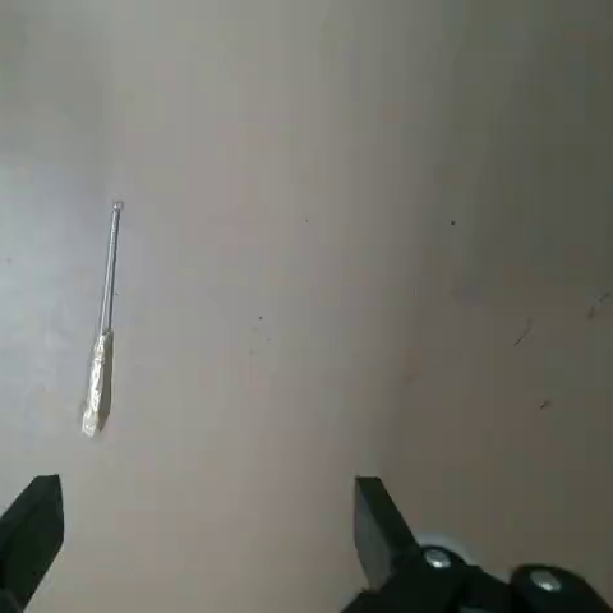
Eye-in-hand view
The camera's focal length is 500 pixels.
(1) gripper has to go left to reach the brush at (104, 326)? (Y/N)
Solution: Y.
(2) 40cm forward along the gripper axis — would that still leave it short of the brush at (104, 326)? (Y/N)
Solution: N.
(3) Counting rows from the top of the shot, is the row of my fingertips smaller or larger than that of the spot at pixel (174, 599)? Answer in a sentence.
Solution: The row number is smaller for the fingertips.
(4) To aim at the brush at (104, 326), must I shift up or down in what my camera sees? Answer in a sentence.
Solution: I'd say up.
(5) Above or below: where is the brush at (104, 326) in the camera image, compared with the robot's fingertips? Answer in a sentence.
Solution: The brush at (104, 326) appears above the robot's fingertips in the camera image.
